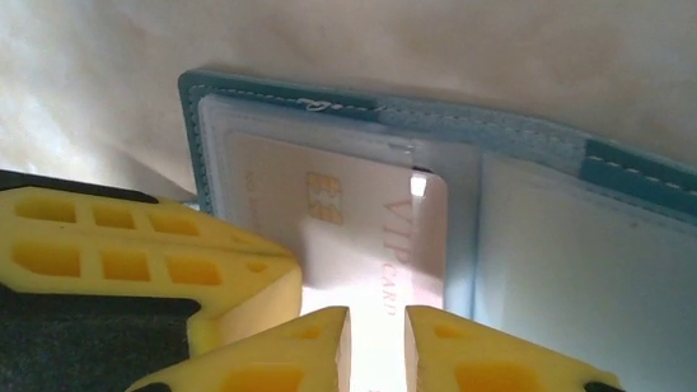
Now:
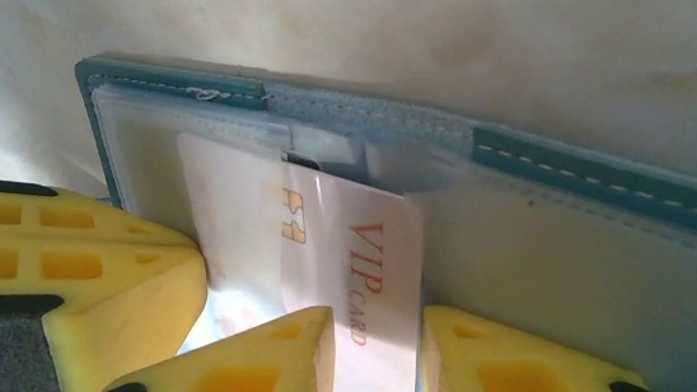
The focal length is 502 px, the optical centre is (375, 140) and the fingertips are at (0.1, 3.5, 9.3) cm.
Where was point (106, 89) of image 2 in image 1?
[211, 99]
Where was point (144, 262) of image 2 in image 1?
[256, 271]
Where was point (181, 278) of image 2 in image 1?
[287, 285]
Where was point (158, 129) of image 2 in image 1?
[265, 136]
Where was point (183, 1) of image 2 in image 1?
[304, 21]
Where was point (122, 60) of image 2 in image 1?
[231, 73]
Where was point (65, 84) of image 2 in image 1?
[162, 92]
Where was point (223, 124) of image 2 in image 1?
[331, 133]
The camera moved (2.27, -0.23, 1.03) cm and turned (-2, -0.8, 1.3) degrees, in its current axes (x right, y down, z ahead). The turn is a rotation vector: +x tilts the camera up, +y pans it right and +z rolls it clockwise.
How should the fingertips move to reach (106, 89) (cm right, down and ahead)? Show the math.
Same point in image 1: (211, 99)
Lens distortion: small
Corrected for the turn = (211, 99) rotated by (2, 0.8, -1.3) degrees = (217, 85)
Shift in x = 217 - 106 = 111 px
Pixels from centre = 217 - 375 = -158 px
Depth = (focal length * move right - pixels from centre * move ahead) / shift = (502 * 2.27 - (-158) * 1.03) / 111 = (1139.54 - (-162.74)) / 111 = 1302.28 / 111 = 11.7 cm
Right of the camera = (x - centre x) * depth / focal length = (106 - 375) * 11.7 / 502 = -6.3 cm
Down from the camera = (y - centre y) * depth / focal length = (89 - 140) * 11.7 / 502 = -1.2 cm
Offset = (right, down, depth) - fingertips = (-6.3, -1.2, 11.7) - (0.1, 3.5, 9.3) = (-6.4, -4.7, 2.4) cm
Would the fingertips close on that exact spot? no
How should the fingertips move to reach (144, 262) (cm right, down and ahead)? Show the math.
Same point in image 1: (256, 271)
Lens distortion: small
Corrected for the turn = (256, 271) rotated by (2, 0.8, -1.3) degrees = (267, 255)
Shift in x = 267 - 144 = 123 px
Pixels from centre = 267 - 375 = -108 px
Depth = (focal length * move right - pixels from centre * move ahead) / shift = (502 * 2.27 - (-108) * 1.03) / 123 = (1139.54 - (-111.24)) / 123 = 1250.78 / 123 = 10.2 cm
Right of the camera = (x - centre x) * depth / focal length = (144 - 375) * 10.2 / 502 = -4.7 cm
Down from the camera = (y - centre y) * depth / focal length = (262 - 140) * 10.2 / 502 = 2.5 cm
Offset = (right, down, depth) - fingertips = (-4.7, 2.5, 10.2) - (0.1, 3.5, 9.3) = (-4.8, -1.0, 0.9) cm
Would the fingertips close on that exact spot? maybe
